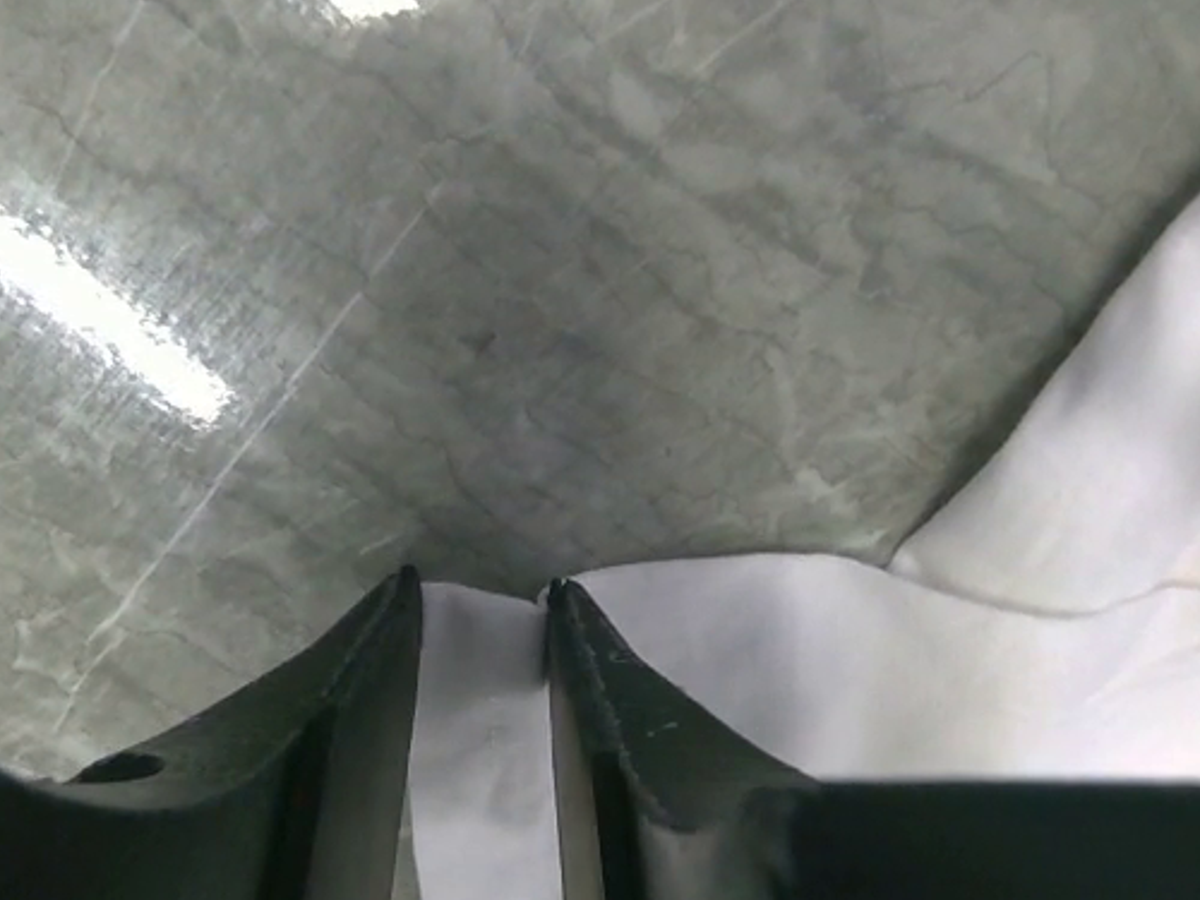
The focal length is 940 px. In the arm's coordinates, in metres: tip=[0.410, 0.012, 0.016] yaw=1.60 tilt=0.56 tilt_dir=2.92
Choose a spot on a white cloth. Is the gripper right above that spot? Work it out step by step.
White cloth: pixel (1086, 622)
Spot straight below the gripper: (479, 585)
Gap right in the picture ≈ 0.094 m
Gap up in the picture ≈ -0.003 m
Picture right, in the arm's axes = (cos(yaw), sin(yaw)) = (cos(1.60), sin(1.60)) = (-0.029, 1.000)
Picture up, in the arm's axes = (-sin(yaw), cos(yaw)) = (-1.000, -0.029)
Move = gap right × picture right + gap up × picture up = 0.094 × (-0.029, 1.000) + (-0.003) × (-1.000, -0.029) = (0.000, 0.094) m
Goal = tip + move = (0.410, 0.012) + (0.000, 0.094) = (0.410, 0.106) m
Distance to move = √(0.000² + 0.094²) = 0.094 m
Lined up (within 0.02 m)? 0.094 ≥ 0.02, so no
